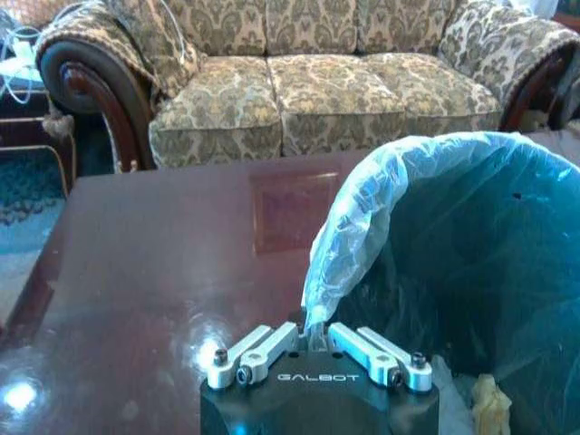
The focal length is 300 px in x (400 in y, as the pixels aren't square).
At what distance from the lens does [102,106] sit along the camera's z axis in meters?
1.088

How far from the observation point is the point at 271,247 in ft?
2.096

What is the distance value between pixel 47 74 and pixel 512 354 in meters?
1.376

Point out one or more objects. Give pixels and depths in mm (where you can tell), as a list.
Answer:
- yellow scrap [489, 407]
- bin [470, 271]: 287 mm

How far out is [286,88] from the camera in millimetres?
1341

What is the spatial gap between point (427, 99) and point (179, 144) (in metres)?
1.102

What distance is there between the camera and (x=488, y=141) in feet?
0.683

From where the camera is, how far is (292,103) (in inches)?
48.78

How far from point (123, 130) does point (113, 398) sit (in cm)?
92.9

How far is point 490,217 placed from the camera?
0.249 m

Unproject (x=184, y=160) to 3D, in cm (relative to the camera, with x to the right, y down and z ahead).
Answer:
(-43.4, -17.5, 116.8)

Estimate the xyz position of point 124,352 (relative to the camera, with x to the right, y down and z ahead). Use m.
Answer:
(-0.278, 0.164, 0.480)

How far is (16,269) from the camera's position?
1235 millimetres

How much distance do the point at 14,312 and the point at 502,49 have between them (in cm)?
194.5

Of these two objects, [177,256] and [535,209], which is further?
[177,256]

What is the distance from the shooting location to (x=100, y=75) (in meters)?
1.050

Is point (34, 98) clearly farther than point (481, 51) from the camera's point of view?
No

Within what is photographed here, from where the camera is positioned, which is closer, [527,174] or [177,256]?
[527,174]
